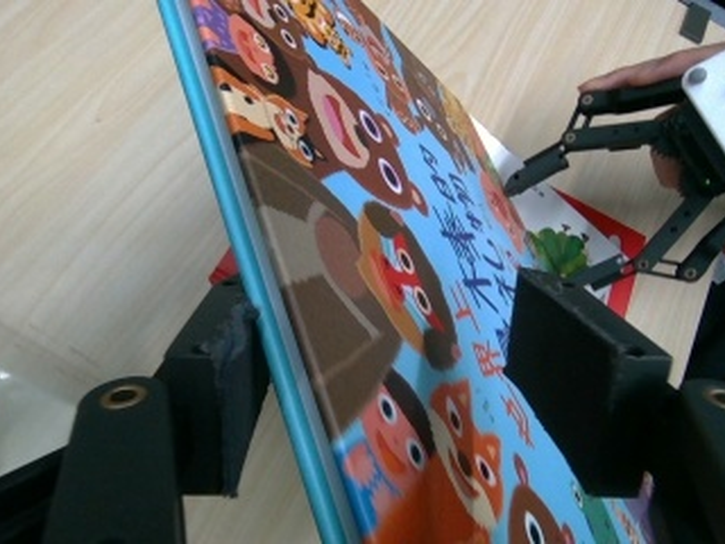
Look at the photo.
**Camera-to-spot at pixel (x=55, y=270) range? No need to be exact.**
Approximately 277 mm

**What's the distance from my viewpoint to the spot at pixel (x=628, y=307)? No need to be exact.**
Approximately 342 mm

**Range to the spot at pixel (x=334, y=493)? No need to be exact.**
Approximately 67 mm

